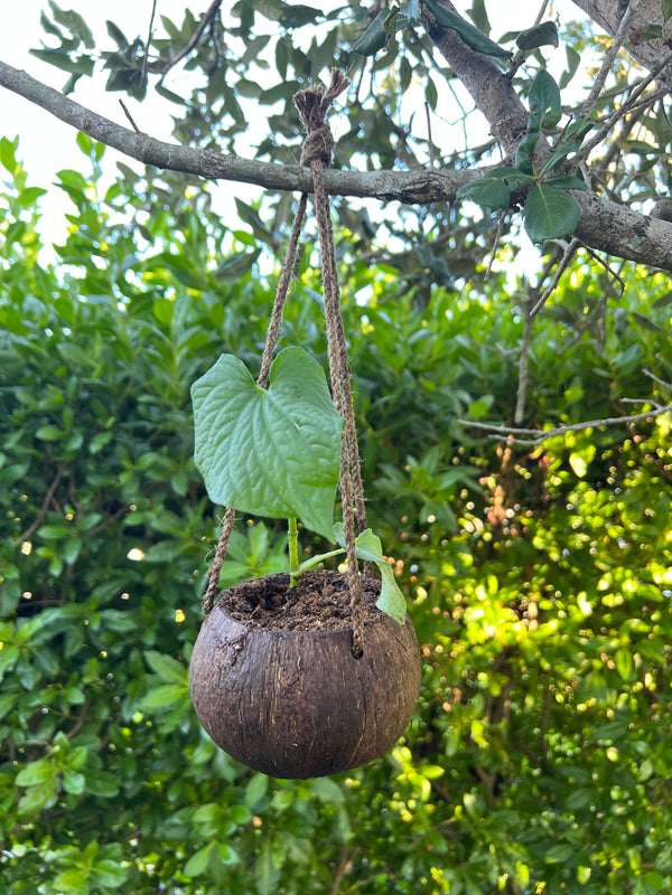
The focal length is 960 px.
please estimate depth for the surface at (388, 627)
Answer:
52.3 cm
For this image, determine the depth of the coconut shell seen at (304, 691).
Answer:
48.8 cm
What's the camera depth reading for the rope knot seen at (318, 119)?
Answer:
52.3 cm
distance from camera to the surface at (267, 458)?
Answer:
45.8 cm
